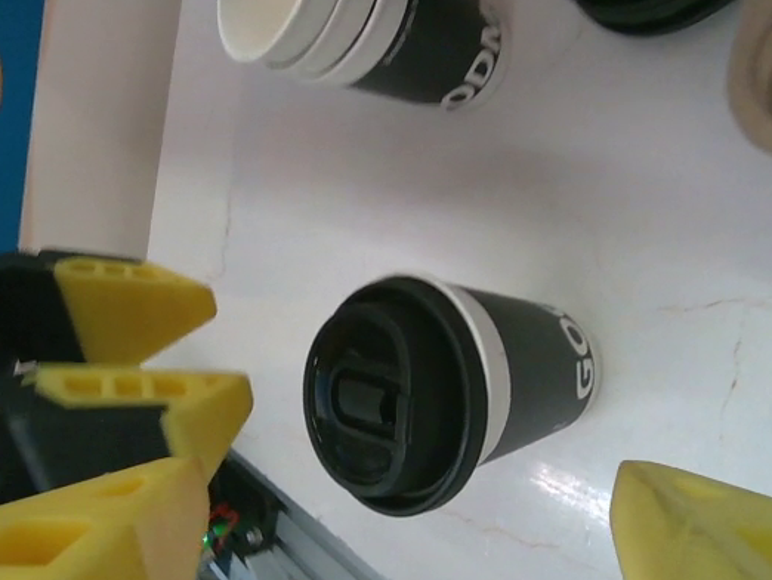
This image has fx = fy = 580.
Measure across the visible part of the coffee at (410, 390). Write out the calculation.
Actual size ≈ 12.3 cm
Edge pixels: (315, 450), (547, 305)
Apparent size = √((547 − 315)² + (450 − 305)²) = 274 px
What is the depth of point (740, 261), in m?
0.242
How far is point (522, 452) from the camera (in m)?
0.313
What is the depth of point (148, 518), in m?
0.075
